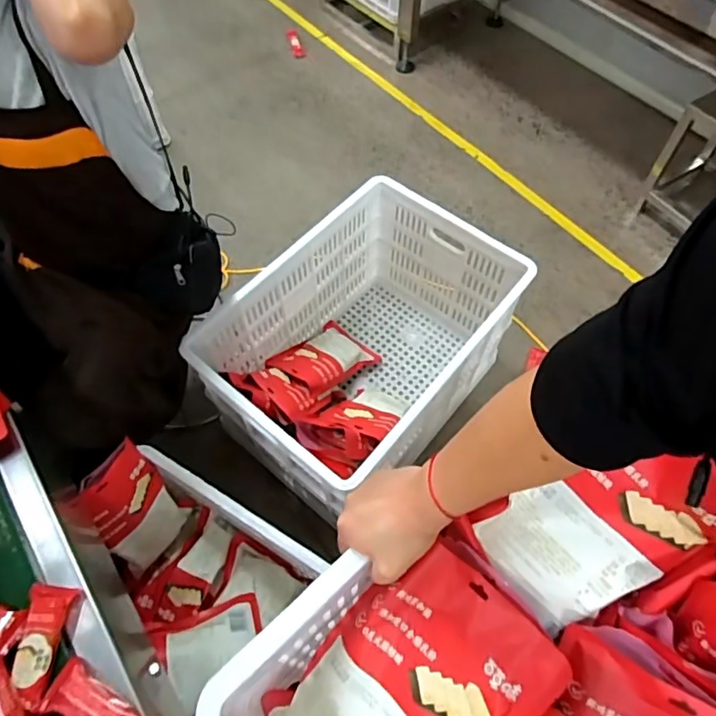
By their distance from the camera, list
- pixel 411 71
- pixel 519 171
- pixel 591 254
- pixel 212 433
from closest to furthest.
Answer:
pixel 212 433
pixel 591 254
pixel 519 171
pixel 411 71

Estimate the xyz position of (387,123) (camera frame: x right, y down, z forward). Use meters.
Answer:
(0.110, -0.860, 1.972)

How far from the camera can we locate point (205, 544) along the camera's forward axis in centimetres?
104.9

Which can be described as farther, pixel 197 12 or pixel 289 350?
pixel 197 12

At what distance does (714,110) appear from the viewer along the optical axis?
1.444m

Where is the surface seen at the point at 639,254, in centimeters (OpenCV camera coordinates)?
(88.3, -32.7, 170.0)

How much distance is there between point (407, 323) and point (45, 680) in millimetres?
1142

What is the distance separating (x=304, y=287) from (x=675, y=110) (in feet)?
5.068

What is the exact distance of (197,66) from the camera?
207.2 cm

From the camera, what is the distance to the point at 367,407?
4.239ft

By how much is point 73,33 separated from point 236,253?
3.787 ft

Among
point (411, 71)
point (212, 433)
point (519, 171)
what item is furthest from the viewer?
point (411, 71)

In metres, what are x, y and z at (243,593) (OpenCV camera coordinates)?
(-0.208, 0.425, 1.000)

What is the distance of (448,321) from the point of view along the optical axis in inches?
59.62

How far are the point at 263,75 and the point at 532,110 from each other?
103.2cm

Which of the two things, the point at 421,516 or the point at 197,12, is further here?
the point at 197,12

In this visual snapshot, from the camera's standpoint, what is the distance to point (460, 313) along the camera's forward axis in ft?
4.816

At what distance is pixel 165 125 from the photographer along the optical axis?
77.09 inches

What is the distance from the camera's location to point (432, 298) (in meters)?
1.514

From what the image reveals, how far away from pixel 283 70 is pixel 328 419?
1545 millimetres

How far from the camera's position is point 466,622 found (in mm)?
504

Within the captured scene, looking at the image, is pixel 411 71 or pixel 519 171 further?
pixel 411 71

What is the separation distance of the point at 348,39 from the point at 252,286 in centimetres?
157.8
